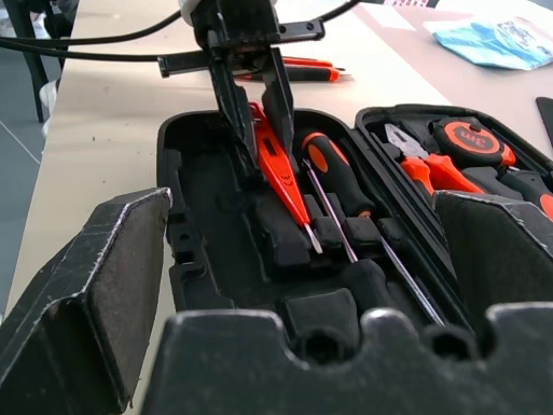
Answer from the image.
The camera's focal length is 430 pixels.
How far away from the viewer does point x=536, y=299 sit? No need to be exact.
0.07 meters.
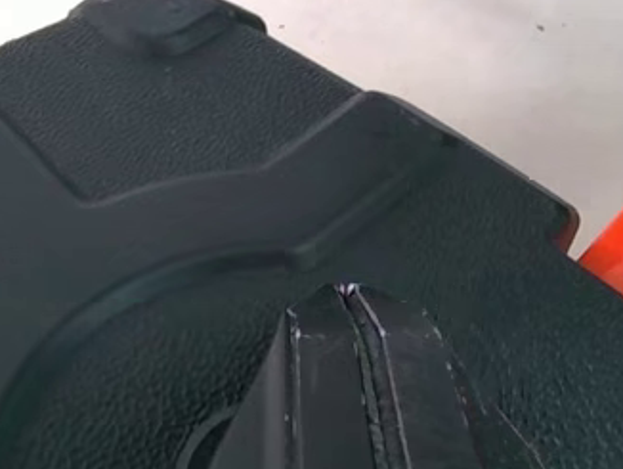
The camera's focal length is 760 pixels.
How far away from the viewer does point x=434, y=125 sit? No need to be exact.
0.15 meters.
